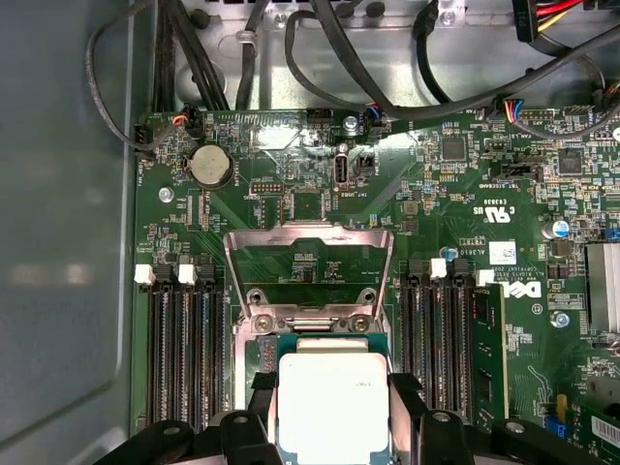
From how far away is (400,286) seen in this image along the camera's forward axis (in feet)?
0.615

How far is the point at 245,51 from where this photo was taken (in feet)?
0.706

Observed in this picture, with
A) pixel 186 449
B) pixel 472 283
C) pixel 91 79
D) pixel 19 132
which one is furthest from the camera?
pixel 472 283

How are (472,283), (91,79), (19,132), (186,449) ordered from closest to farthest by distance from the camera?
1. (186,449)
2. (19,132)
3. (91,79)
4. (472,283)

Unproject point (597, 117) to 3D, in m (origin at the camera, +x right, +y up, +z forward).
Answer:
(0.146, 0.061, 0.192)

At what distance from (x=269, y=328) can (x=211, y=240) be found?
2.08 inches

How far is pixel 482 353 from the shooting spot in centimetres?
17.0

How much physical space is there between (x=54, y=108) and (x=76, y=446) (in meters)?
0.132

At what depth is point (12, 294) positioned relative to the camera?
4.75 inches

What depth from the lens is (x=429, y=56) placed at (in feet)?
0.687

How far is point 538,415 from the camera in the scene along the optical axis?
18.3cm

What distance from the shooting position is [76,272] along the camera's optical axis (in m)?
0.153

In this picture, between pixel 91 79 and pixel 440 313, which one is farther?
pixel 440 313

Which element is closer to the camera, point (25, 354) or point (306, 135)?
point (25, 354)

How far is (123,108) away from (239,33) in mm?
77

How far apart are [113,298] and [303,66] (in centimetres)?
15.7

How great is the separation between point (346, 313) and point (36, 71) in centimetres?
14.9

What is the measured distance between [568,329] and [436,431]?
0.424 ft

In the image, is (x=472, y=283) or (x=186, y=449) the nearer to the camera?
(x=186, y=449)

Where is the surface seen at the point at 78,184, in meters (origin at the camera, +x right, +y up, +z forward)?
(-0.094, 0.021, 0.154)

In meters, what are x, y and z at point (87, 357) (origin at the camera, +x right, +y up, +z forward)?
(-0.094, -0.051, 0.160)

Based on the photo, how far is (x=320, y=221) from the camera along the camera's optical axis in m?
0.192

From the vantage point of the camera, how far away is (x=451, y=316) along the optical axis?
183mm
